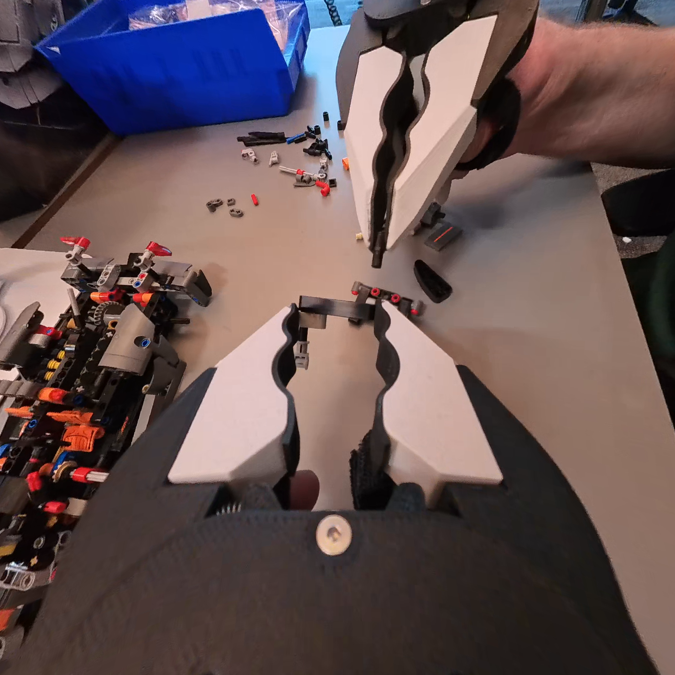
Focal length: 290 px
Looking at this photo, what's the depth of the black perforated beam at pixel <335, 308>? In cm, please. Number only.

14.3

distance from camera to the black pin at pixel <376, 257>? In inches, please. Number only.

5.3

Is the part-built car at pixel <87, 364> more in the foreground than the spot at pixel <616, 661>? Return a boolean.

false

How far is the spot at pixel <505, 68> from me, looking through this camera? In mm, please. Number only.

117

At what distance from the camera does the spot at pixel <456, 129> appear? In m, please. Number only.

0.121

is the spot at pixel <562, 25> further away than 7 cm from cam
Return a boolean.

true

